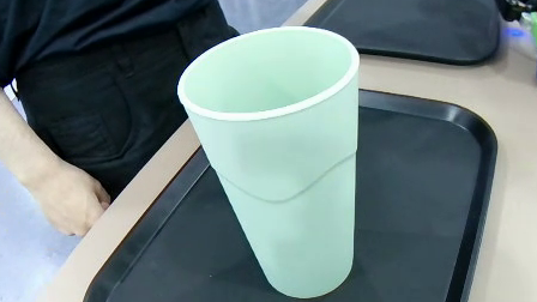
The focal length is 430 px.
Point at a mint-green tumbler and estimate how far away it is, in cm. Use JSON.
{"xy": [261, 80], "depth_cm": 23.3}
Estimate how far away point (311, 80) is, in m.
0.230
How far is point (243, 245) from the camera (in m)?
0.335
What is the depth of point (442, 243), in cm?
30.9
